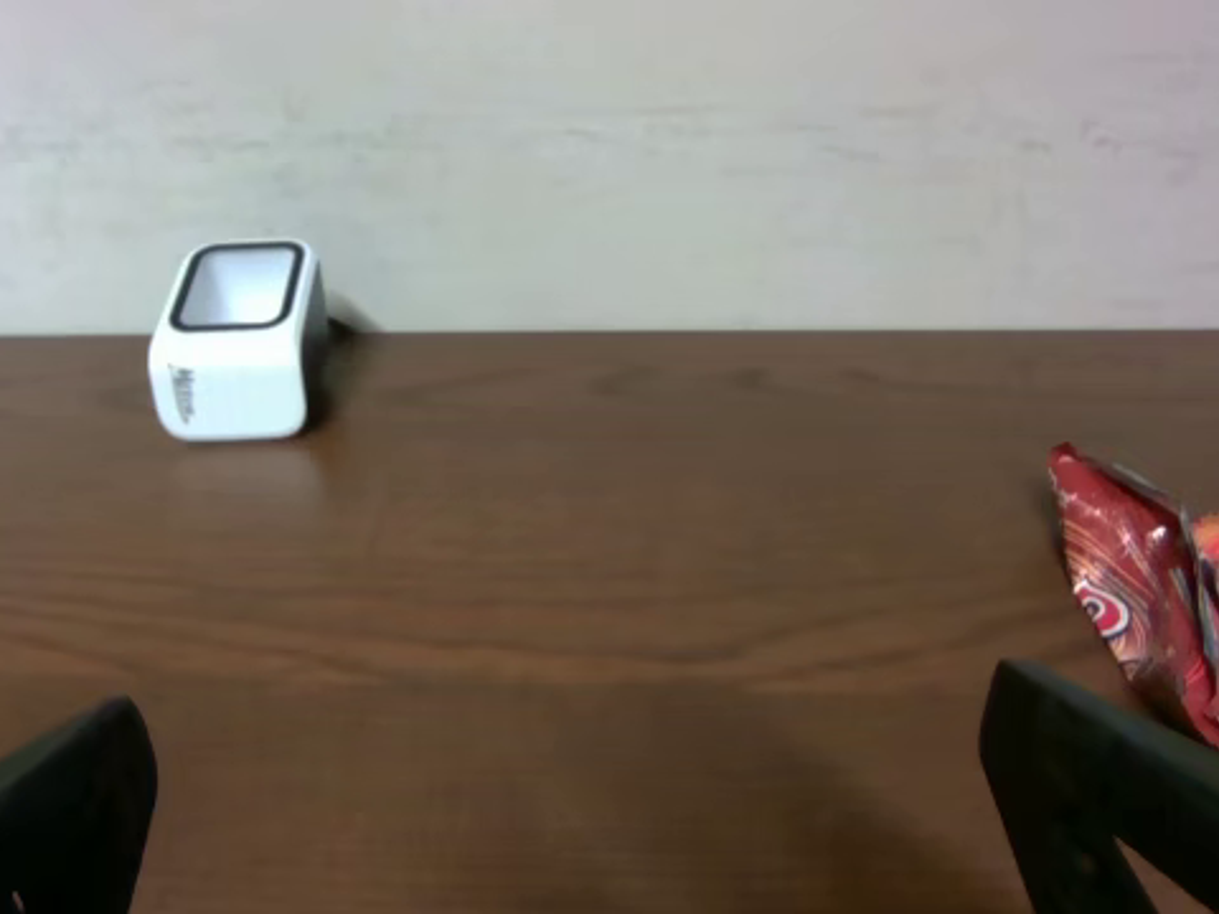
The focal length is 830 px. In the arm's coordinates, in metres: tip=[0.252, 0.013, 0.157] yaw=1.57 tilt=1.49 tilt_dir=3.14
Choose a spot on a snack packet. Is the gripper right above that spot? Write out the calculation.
Snack packet: pixel (1144, 592)
Spot straight below the gripper: below the picture
Error right in the picture ≈ 0.239 m
Error up in the picture ≈ 0.196 m
Picture right, in the arm's axes = (cos(yaw), sin(yaw)) = (cos(1.57), sin(1.57)) = (0.001, 1.000)
Picture up, in the arm's axes = (-sin(yaw), cos(yaw)) = (-1.000, 0.001)
Move = error right × picture right + error up × picture up = 0.239 × (0.001, 1.000) + 0.196 × (-1.000, 0.001) = (-0.196, 0.239) m
Goal = tip + move = (0.252, 0.013) + (-0.196, 0.239) = (0.056, 0.252) m
Length of the move = √((-0.196)² + 0.239²) = 0.309 m
Lined up (within 0.02 m)? 0.309 ≥ 0.02, so no
